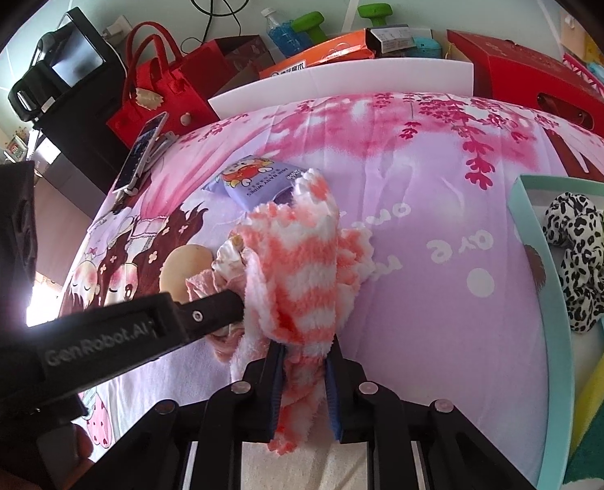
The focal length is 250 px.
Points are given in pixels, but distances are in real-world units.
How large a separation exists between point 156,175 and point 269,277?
330 millimetres

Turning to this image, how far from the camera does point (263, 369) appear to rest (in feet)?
0.276

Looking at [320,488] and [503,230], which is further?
[503,230]

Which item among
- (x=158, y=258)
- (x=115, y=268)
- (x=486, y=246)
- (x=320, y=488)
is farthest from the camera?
(x=115, y=268)

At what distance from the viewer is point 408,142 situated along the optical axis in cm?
19.3

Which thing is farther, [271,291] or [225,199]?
[225,199]

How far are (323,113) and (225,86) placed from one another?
0.268 m

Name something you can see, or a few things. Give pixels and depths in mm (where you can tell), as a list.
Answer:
- teal box [558, 327]
- white board [337, 86]: 292 mm
- leopard-print scrunchie [581, 256]
- phone [142, 151]: 338 mm
- fluffy pink-and-white striped sock [297, 269]: 105 mm

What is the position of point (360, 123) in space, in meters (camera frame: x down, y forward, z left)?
(-0.123, 0.227, -0.058)

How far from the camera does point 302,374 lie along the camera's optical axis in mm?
101

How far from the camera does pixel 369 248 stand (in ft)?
0.486

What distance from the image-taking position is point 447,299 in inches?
4.62

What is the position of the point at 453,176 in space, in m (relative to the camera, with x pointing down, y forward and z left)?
(-0.055, 0.159, -0.113)

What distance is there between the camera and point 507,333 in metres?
0.094

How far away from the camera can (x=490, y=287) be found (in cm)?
11.1

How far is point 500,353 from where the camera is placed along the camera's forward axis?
0.090 meters

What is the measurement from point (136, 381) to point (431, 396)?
0.213m

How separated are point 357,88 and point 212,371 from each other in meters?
0.355
